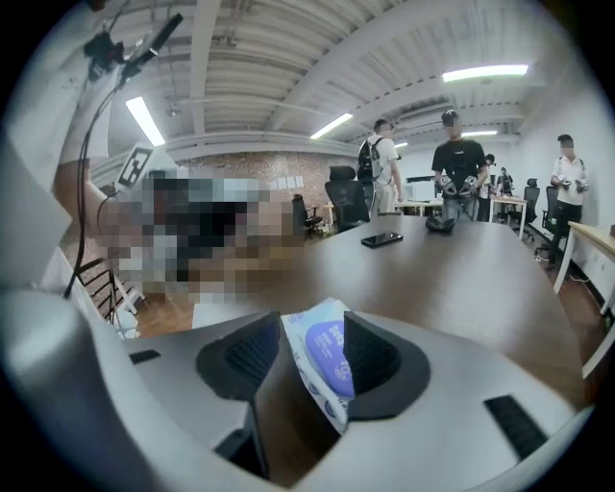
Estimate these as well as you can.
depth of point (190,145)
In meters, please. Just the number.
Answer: 2.32
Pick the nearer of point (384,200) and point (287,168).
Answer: point (384,200)
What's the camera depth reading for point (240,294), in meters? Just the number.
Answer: 0.35
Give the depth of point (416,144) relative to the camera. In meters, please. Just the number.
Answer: 3.98
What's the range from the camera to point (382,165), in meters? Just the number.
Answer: 1.50
